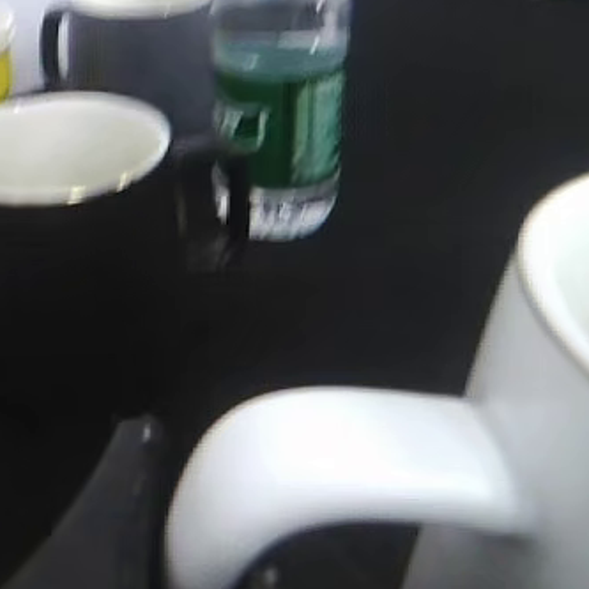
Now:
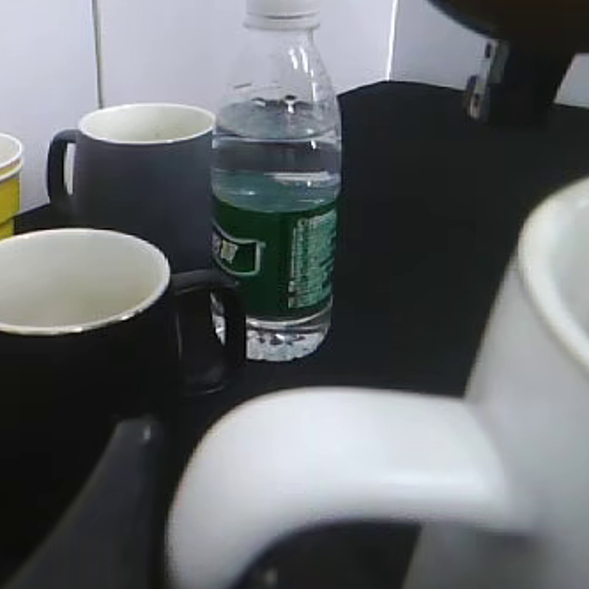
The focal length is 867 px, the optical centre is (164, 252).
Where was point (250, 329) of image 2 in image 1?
[253, 202]
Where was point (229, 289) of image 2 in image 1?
[231, 159]
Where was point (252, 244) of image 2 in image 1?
[255, 113]
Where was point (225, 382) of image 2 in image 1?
[229, 255]
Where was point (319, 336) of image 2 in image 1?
[326, 208]
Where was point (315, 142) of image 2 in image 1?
[322, 2]
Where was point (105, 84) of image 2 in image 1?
out of view
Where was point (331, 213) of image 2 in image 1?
[339, 78]
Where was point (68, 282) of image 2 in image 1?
[63, 154]
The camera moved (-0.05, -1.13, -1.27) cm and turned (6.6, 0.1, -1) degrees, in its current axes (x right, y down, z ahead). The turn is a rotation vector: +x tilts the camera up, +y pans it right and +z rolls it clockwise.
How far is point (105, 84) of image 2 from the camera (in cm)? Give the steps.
Same point in image 1: out of view, so can't triangulate
Depth by eye ~ 62.5 cm
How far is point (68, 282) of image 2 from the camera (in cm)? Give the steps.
Same point in image 1: (63, 154)
Lens distortion: small
Without the rotation = (63, 154) rotated by (-6.6, -0.1, 1) degrees = (63, 253)
Parallax in y = 253 - 282 = -29 px
Pixels from centre = 253 - 252 = 1 px
Depth = (focal length * move down - pixels from centre * move ahead) / parallax = (867 * (-1.13) - 1 * (-1.27)) / (-29) = (-979.71 - (-1.27)) / (-29) = -978.44 / (-29) = 33.7 cm
